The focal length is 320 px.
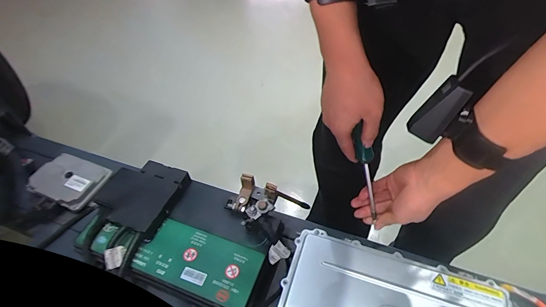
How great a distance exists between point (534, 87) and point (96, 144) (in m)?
1.389

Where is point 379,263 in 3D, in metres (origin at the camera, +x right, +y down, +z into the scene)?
(0.175, 0.180, 0.519)

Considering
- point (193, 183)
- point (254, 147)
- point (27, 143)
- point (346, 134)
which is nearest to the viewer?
point (346, 134)

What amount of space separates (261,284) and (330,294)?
0.137m

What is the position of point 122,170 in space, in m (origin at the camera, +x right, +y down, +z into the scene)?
(-0.315, 0.036, 0.662)

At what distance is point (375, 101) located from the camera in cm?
37.1

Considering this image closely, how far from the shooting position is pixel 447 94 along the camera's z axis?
1.034ft

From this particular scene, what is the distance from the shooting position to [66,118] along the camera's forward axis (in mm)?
1214

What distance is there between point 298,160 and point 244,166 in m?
0.247

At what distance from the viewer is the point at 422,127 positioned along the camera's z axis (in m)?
0.339

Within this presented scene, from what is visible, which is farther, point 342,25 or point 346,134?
point 346,134

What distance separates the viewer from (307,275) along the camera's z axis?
51.0cm

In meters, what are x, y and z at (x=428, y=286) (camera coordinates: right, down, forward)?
(0.238, 0.205, 0.486)

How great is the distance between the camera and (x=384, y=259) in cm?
52.3

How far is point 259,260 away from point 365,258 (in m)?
0.179

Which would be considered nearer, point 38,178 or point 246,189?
point 246,189

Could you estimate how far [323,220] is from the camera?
2.702 ft

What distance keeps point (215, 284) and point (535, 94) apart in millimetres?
487

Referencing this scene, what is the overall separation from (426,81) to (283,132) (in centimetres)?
96.9

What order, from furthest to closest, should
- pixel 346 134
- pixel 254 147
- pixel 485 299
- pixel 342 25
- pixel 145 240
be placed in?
pixel 254 147
pixel 145 240
pixel 485 299
pixel 346 134
pixel 342 25

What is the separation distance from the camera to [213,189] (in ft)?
2.103

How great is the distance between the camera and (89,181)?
0.694m

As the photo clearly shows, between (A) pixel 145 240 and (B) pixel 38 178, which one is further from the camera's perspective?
(B) pixel 38 178
